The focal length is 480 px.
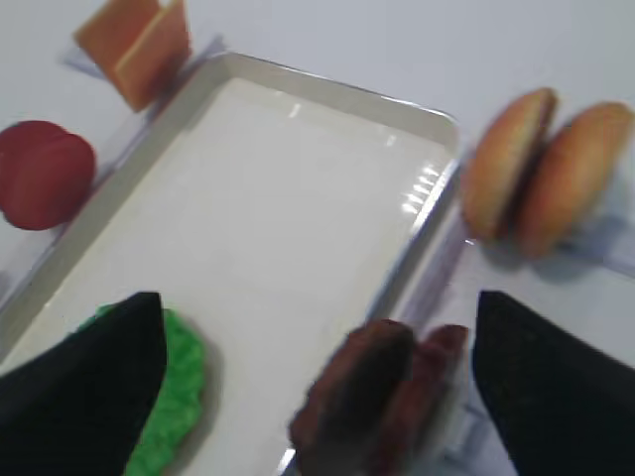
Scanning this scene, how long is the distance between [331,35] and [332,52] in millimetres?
21

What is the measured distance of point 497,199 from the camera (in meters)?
0.259

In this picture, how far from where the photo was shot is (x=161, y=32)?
0.398 metres

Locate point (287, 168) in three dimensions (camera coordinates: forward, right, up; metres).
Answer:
(0.393, -0.027, 0.044)

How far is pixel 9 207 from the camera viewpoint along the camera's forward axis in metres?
0.357

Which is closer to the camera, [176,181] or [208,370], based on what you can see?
[208,370]

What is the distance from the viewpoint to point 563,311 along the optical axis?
0.289 metres

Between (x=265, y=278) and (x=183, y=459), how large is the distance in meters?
0.128

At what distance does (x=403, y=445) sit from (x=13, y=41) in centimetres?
61.0

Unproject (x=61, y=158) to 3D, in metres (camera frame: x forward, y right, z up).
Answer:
(0.368, -0.196, 0.049)

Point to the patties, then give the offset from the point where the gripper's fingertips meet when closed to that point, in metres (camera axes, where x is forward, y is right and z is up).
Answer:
(382,402), offset (0.099, 0.029, -0.057)

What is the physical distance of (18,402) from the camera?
0.070 metres

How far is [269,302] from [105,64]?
225mm

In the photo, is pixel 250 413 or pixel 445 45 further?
pixel 445 45

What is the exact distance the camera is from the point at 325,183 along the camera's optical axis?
377 mm

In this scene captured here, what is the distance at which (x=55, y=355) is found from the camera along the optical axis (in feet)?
0.285

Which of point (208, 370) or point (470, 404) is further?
point (208, 370)

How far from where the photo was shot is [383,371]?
0.225 m
